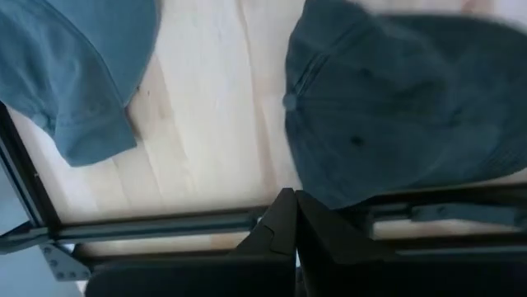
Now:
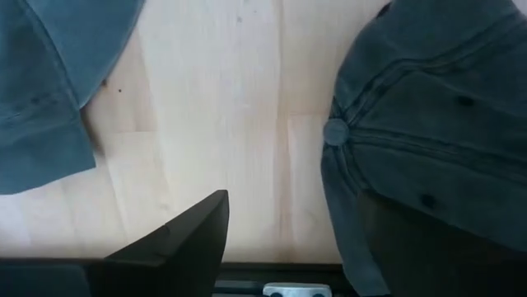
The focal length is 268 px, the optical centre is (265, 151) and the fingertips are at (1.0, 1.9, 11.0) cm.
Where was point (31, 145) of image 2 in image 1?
[97, 133]
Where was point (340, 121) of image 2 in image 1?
[292, 94]
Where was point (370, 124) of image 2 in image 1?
[311, 94]
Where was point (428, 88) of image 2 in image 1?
[343, 66]
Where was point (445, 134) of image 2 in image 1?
[359, 94]
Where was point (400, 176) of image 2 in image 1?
[336, 126]
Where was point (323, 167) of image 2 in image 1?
[286, 129]
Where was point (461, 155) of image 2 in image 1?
[372, 107]
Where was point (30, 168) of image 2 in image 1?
[96, 148]
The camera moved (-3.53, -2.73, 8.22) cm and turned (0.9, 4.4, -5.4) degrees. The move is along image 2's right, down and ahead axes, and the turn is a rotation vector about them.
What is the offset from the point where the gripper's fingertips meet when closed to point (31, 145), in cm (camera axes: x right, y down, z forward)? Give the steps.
Same point in image 1: (97, 133)
Lens distortion: small
Corrected for the turn = (97, 133) rotated by (-0.9, -4.4, 5.4) degrees = (70, 119)
Disparity in x = 70 − 31 = 39 px
Pixels from centre = 70 − 265 = -195 px
Depth = (focal length × move right − pixels from centre × move ahead) ÷ disparity = (268 × (-3.53) − (-195) × 8.22) ÷ 39 = (-946.04 − (-1602.9)) ÷ 39 = 656.86 ÷ 39 = 16.8 cm
Right of the camera ≈ -14.9 cm
Down from the camera ≈ -0.4 cm
From the fingertips = (right, down, depth) − fingertips = (-14.9, -0.4, 16.8) − (1.0, 1.9, 11.0) = (-15.9, -2.3, 5.8) cm
Is that point where the fingertips would close? no
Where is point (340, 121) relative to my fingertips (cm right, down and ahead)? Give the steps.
Same point in image 1: (292, 94)
Lens distortion: small
Corrected for the turn = (292, 94) rotated by (-0.9, -4.4, 5.4) degrees = (276, 100)
Disparity in x = 276 − 340 = -64 px
Pixels from centre = 276 − 265 = 11 px
Depth = (focal length × move right − pixels from centre × move ahead) ÷ disparity = (268 × (-3.53) − 11 × 8.22) ÷ (-64) = (-946.04 − 90.42) ÷ (-64) = -1036.46 ÷ (-64) = 16.2 cm
Right of the camera = (x − centre x) × depth ÷ focal length = (340 − 265) × 16.2 ÷ 268 = 4.5 cm
Down from the camera = (y − centre y) × depth ÷ focal length = (121 − 151) × 16.2 ÷ 268 = -1.8 cm
From the fingertips = (right, down, depth) − fingertips = (4.5, -1.8, 16.2) − (1.0, 1.9, 11.0) = (3.5, -3.7, 5.2) cm
Is that point where the fingertips would close? no
